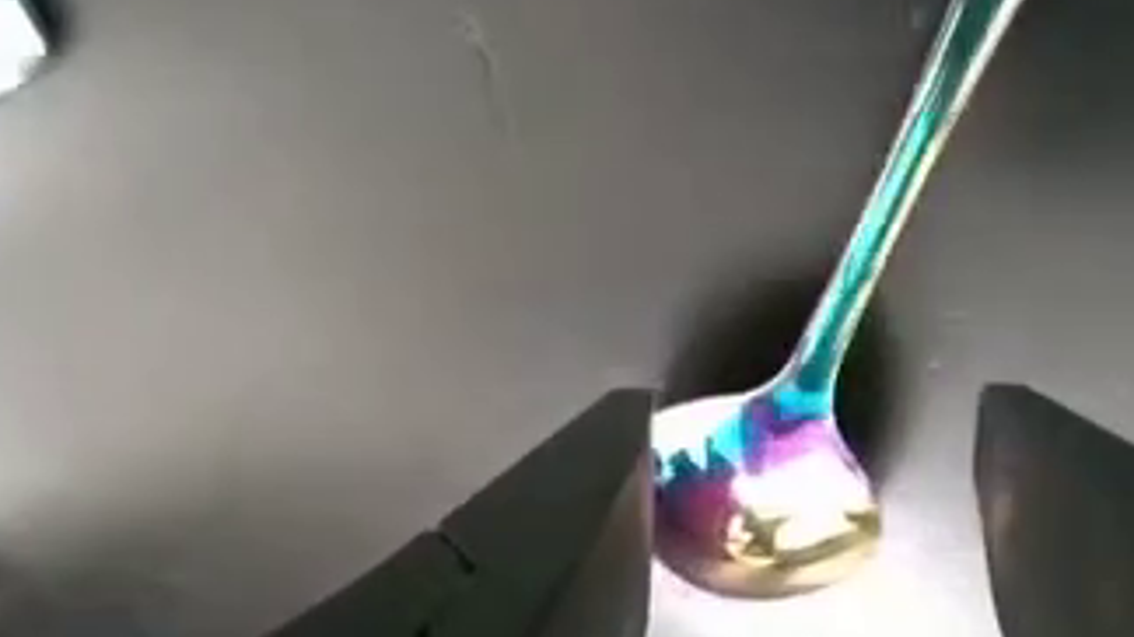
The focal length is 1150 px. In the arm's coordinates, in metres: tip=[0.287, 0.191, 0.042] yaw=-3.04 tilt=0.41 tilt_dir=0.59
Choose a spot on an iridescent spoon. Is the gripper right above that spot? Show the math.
Iridescent spoon: at (950, 64)
Where the gripper would land: (901, 243)
Gap right in the picture: about 0.003 m
Gap up in the picture: about 0.024 m
Picture right, in the arm's axes = (cos(yaw), sin(yaw)) = (cos(-3.04), sin(-3.04)) = (-0.995, -0.101)
Picture up, in the arm's axes = (-sin(yaw), cos(yaw)) = (0.101, -0.995)
Move = gap right * picture right + gap up * picture up = 0.003 * (-0.995, -0.101) + 0.024 * (0.101, -0.995) = (-0.001, -0.024) m
Target = tip + move = (0.287, 0.191) + (-0.001, -0.024) = (0.286, 0.167) m
Distance to move = sqrt((-0.001)^2 + (-0.024)^2) = 0.024 m
Lined up (within 0.02 m)? 0.024 >= 0.02, so no
